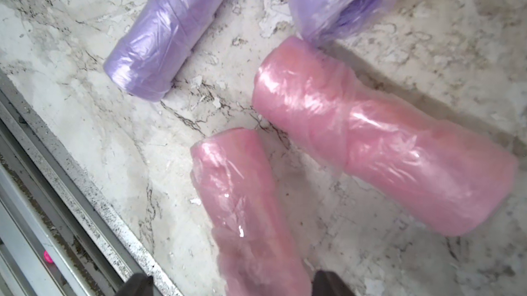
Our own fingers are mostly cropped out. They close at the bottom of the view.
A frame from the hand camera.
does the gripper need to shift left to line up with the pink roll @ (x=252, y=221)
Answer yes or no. no
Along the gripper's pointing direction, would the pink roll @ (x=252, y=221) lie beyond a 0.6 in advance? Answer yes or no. yes
